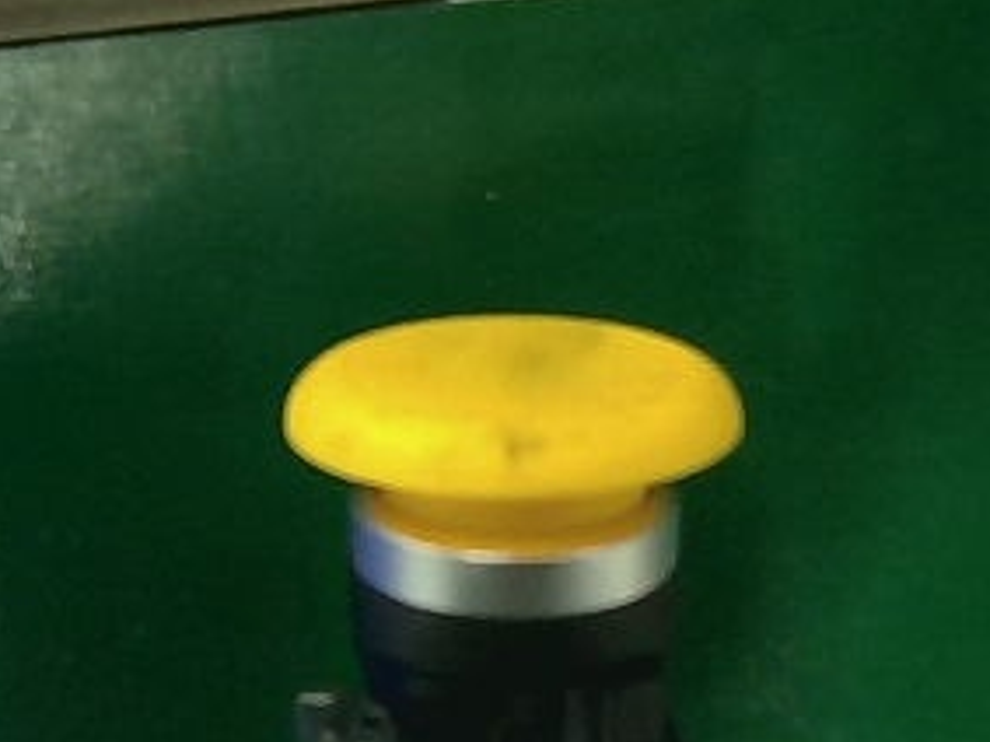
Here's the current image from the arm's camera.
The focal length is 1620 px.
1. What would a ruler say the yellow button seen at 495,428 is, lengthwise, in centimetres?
4.3
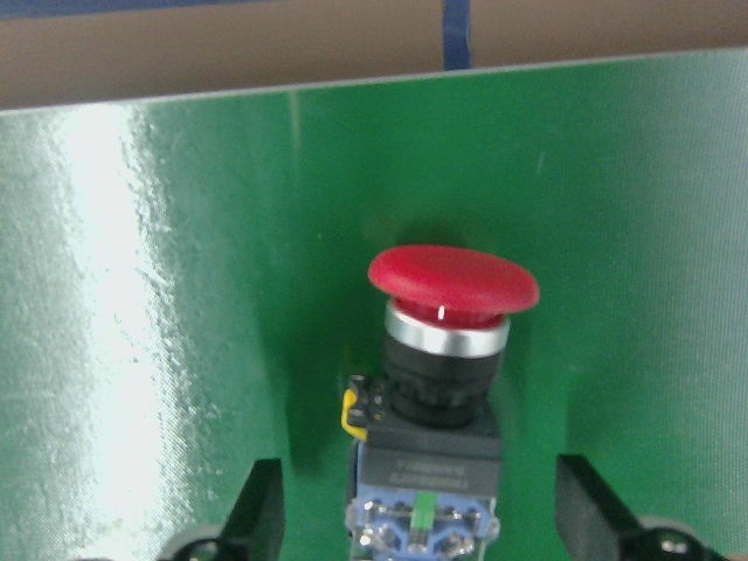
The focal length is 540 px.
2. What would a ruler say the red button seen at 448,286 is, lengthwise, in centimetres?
4.1
